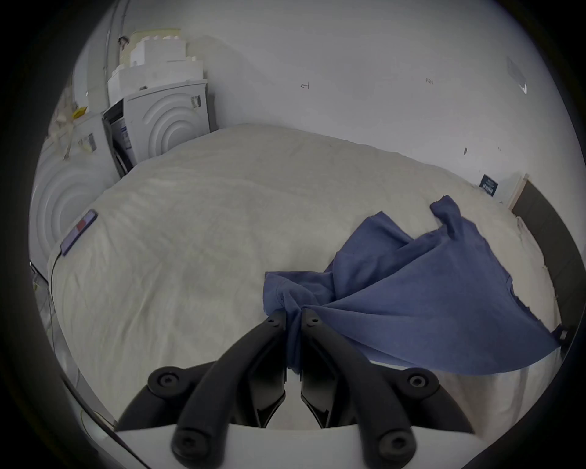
The camera is separated from pixel (246, 192) by 0.338 m.
Of pixel (236, 336) and pixel (275, 187), the camera is farther from pixel (275, 187).
The range from the camera to pixel (172, 318) is 0.162 m.
Along the depth axis, pixel (206, 122) lies beyond pixel (406, 253) by 0.623 m.
Pixel (314, 273) has a depth from the camera of 0.206 m.
Straight-line distance, pixel (275, 187) to pixel (406, 253): 0.281 m.
Measured in 3D, the distance from pixel (236, 336) to pixel (246, 192) is 0.267 m.
